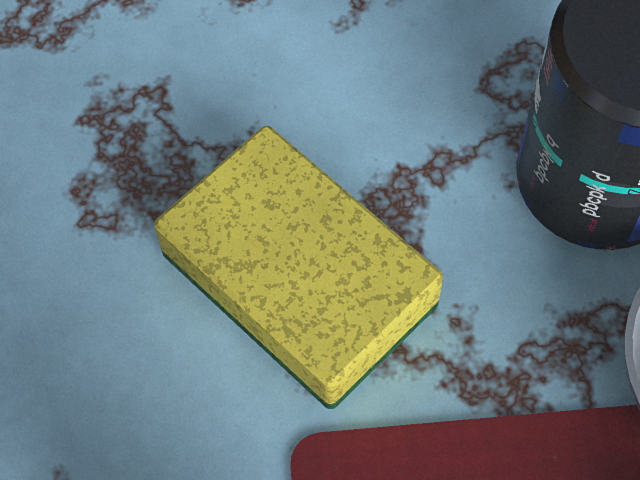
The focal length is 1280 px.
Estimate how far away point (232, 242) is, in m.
0.524
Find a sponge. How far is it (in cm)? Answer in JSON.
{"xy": [299, 265], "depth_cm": 51.9}
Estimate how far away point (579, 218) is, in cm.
53.1
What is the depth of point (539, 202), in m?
0.545
